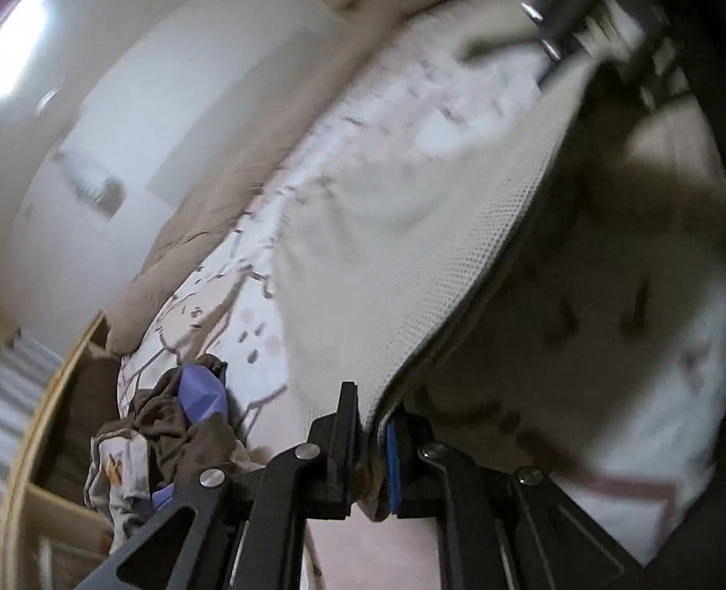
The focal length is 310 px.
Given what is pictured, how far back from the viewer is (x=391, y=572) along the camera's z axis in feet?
0.427

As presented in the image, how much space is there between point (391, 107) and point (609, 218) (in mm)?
593

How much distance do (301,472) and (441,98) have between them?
1.941 ft

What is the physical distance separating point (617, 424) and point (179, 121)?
154.3cm

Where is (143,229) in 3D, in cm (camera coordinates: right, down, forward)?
(-93.1, -29.2, 105.3)

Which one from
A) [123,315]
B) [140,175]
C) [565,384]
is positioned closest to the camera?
[565,384]

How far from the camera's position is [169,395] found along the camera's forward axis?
366mm

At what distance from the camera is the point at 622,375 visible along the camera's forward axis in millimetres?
115

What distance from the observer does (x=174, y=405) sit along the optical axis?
0.348 metres

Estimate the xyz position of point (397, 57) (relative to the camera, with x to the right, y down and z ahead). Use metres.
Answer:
(0.122, -0.891, 0.901)

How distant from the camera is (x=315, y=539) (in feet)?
0.596

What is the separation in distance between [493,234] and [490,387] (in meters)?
0.110

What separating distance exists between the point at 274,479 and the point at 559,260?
0.664ft

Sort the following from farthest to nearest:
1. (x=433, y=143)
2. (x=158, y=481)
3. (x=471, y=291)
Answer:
(x=433, y=143) > (x=158, y=481) > (x=471, y=291)

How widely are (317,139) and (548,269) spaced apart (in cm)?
90.3

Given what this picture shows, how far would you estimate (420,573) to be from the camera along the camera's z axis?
4.72 inches

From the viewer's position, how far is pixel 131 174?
37.83 inches

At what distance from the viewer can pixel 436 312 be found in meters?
0.100

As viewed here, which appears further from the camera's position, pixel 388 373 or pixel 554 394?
pixel 554 394

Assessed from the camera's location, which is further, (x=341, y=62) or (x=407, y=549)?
(x=341, y=62)

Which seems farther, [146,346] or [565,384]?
[146,346]

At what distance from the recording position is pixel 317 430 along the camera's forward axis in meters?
0.088

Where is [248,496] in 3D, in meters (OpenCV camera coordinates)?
(-0.029, 0.050, 0.062)
